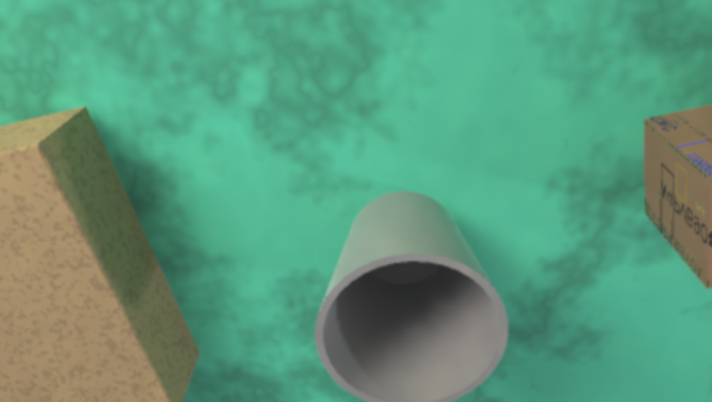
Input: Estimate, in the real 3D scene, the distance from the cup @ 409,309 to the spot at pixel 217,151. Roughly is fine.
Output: 11 centimetres.
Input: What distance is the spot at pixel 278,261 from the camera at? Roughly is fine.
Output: 31 centimetres.
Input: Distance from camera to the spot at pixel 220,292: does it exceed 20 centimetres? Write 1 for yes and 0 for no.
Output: 1
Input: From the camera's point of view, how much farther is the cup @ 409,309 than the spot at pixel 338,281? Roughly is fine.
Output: 7 centimetres.
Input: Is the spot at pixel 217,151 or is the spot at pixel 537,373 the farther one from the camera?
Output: The spot at pixel 537,373.
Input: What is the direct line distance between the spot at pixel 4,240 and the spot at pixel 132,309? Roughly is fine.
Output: 6 centimetres.
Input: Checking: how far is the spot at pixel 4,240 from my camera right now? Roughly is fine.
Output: 26 centimetres.
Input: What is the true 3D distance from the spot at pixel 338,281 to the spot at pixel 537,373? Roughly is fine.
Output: 17 centimetres.
